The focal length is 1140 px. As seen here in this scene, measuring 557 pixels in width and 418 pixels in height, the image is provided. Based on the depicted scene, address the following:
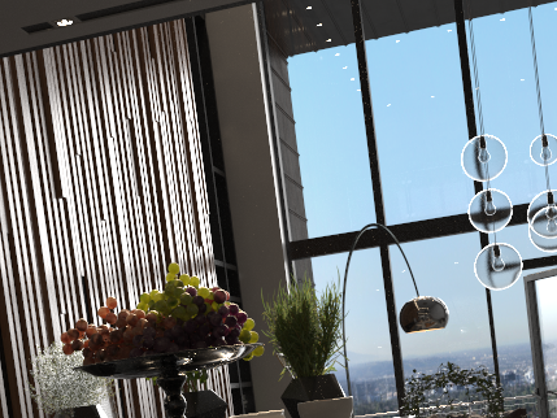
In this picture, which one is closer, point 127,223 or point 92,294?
point 92,294

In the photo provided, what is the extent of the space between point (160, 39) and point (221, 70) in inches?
86.4

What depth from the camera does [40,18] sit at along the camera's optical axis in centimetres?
425

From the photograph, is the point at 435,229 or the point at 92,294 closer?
the point at 92,294

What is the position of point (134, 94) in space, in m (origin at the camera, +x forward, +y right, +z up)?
(7.43, -0.90, 0.69)

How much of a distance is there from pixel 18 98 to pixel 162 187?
2145mm

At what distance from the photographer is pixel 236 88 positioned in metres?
10.4

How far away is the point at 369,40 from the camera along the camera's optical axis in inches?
414

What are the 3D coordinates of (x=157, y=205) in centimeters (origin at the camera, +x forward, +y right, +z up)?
(761, -79, 2)

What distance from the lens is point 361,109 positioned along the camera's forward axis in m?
10.4

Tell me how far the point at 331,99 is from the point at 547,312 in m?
2.69

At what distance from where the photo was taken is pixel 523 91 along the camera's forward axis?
1018 centimetres

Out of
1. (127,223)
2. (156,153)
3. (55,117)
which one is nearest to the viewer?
(55,117)

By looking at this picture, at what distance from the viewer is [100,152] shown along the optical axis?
6.66 meters

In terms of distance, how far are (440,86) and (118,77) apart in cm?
394

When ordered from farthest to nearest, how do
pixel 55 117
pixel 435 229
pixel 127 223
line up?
pixel 435 229 > pixel 127 223 > pixel 55 117

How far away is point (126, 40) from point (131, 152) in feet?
2.38

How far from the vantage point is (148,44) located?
26.4 ft

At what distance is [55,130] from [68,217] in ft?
1.41

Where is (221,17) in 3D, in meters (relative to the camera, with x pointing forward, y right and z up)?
(10.52, -0.51, 1.61)

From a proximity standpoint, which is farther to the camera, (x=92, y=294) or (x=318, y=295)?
(x=318, y=295)

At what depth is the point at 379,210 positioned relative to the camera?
10196 mm

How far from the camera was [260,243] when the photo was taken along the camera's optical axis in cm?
1021
